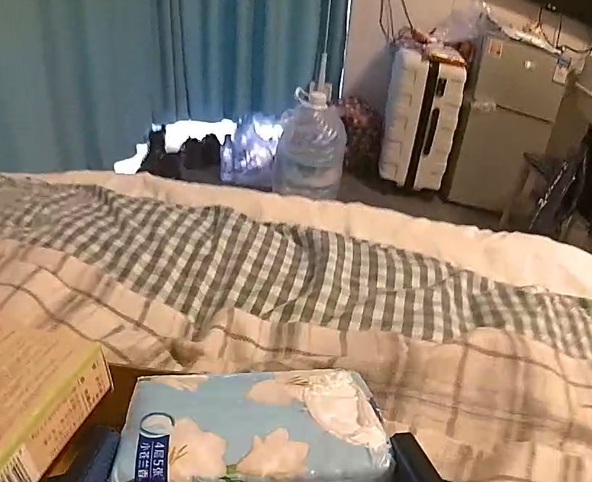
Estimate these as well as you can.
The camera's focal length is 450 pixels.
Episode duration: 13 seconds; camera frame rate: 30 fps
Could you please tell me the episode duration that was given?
The episode duration given was 13 seconds.
What is the direct line distance between the bed located at <508, 297> and the green-checked cover located at <255, 261>, in mm? Number only.
274
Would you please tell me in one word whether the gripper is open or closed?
Open
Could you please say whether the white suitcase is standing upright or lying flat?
The white suitcase is standing upright.
How far away does the bed located at <508, 297> sit from the point where this was shot, in mm? Number only.
431
Do you think the green-checked cover located at <255, 261> or the surface at <419, 10> is closer to the camera?
green-checked cover located at <255, 261>
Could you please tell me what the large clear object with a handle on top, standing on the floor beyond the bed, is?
It is a large clear plastic water bottle.
Give me the depth of the surface at <247, 283>. (in mm) Number only.
444
